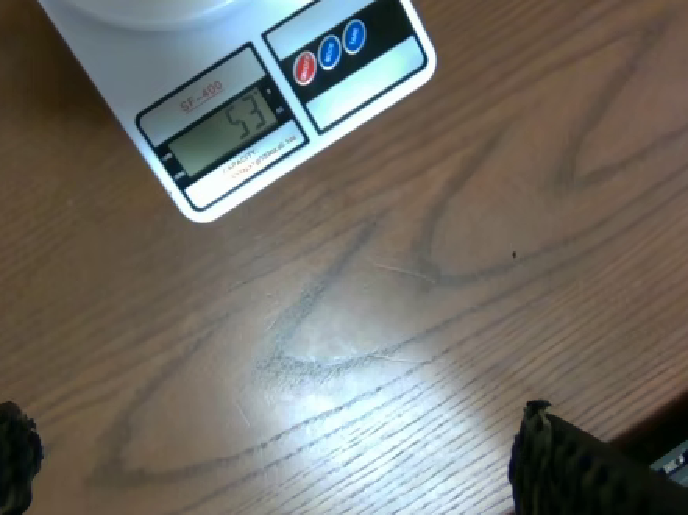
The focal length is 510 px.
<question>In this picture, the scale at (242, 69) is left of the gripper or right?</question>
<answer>left</answer>
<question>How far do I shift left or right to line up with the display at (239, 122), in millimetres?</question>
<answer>left by 20 mm</answer>
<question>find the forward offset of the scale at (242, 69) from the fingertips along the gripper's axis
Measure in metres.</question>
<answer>0.188 m</answer>
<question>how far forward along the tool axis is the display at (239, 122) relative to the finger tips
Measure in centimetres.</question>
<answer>18.2 cm</answer>
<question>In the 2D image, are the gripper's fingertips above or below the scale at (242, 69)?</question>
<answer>below</answer>
